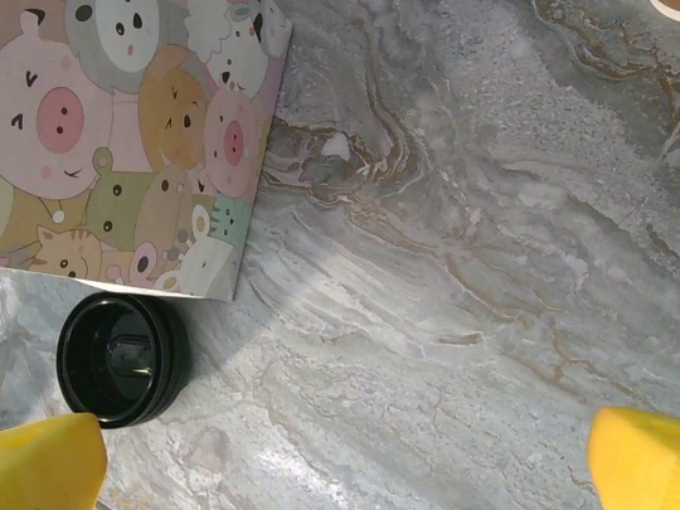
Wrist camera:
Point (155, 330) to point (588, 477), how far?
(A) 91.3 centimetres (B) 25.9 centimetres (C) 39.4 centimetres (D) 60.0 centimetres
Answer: B
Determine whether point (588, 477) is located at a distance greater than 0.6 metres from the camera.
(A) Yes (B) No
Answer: B
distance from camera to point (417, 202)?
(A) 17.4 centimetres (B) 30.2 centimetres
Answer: B
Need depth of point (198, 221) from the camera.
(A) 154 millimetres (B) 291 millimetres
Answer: B
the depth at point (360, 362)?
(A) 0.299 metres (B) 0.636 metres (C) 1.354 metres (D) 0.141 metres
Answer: A
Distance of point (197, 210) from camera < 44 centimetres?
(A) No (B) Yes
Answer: B
